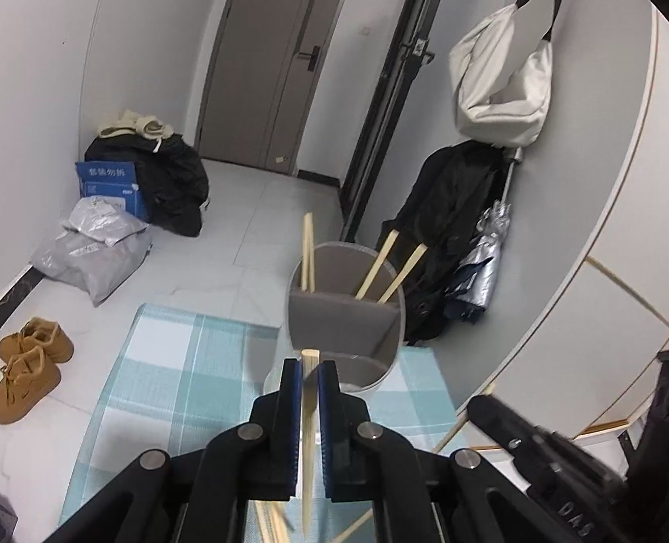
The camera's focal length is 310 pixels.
Tell me: the blue box @ x=109, y=186 or the grey divided utensil holder @ x=343, y=333, which is nearer the camera?

The nearer one is the grey divided utensil holder.

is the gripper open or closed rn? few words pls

Closed on a thin stick

Is the umbrella @ x=481, y=272 set back farther from the camera than the checked cloth @ x=186, y=353?

Yep.

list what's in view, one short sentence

A gripper with a wooden stick, a grey divided holder with more sticks, a checked cloth, shoes, bags, a blue box, an umbrella and a door.

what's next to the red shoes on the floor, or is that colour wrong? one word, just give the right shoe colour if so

Brown

